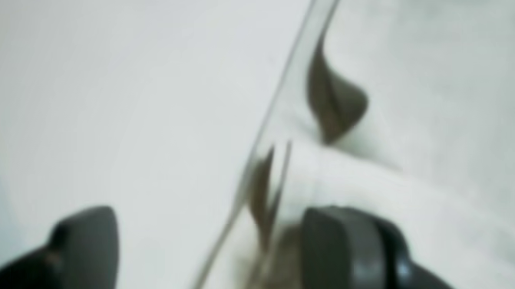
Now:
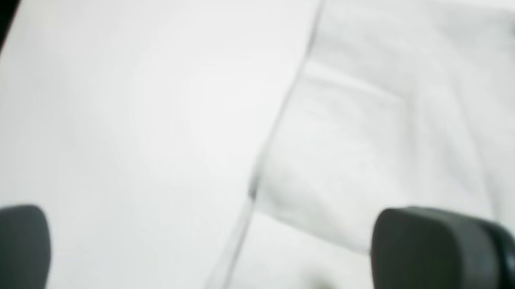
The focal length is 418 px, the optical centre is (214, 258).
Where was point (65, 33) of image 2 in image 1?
out of view
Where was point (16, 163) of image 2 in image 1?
out of view
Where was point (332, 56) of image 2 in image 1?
out of view
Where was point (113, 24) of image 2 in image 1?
out of view
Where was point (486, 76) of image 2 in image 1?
out of view
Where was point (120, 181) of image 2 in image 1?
out of view
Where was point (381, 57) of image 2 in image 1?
out of view
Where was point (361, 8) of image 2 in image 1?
out of view
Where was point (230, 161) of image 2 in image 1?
out of view
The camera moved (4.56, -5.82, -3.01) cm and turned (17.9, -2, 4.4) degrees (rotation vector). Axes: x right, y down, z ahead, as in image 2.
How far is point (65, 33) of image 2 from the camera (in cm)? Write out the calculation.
In image 1: out of view, so can't triangulate
Estimated depth ≈ 22.0 cm
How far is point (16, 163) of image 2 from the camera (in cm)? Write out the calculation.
In image 1: out of view, so can't triangulate
Estimated depth ≈ 21.5 cm
